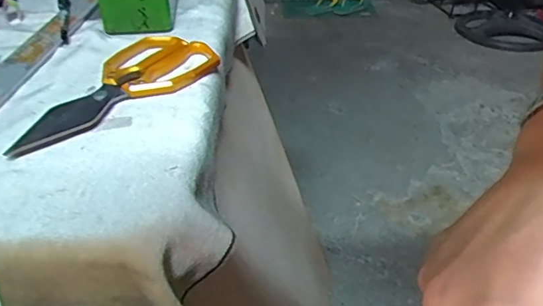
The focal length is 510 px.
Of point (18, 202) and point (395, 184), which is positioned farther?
point (395, 184)

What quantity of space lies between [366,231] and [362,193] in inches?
5.86

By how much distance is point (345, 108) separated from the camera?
186.4cm

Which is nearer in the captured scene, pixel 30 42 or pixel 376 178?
pixel 30 42

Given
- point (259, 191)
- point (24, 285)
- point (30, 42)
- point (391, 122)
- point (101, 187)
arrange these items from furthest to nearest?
point (391, 122), point (259, 191), point (30, 42), point (101, 187), point (24, 285)

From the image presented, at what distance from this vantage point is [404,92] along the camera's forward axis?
1997 millimetres

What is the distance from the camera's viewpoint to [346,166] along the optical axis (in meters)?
1.572

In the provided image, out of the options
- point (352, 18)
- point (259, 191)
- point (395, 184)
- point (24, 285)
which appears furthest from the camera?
point (352, 18)

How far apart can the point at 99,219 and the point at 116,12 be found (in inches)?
12.73

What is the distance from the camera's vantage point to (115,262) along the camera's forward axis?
32.6 centimetres

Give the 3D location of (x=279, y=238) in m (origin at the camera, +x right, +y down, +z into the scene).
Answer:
(0.013, 0.139, 0.826)

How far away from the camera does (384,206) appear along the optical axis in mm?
1419

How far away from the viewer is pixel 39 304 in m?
0.348

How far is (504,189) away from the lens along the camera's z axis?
21.0 cm

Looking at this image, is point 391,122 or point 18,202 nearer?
point 18,202

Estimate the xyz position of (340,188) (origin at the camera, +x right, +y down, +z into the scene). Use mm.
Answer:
(204, 104, 1478)

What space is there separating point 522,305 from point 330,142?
151.5cm

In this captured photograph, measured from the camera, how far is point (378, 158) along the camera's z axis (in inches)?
63.51

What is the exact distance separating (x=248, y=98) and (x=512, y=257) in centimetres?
67.5

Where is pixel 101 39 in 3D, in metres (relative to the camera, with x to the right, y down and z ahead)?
(-0.191, -0.127, 0.577)

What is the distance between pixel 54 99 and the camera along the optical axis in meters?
0.476

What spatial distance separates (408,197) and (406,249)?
217mm

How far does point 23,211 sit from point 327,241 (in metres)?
1.033
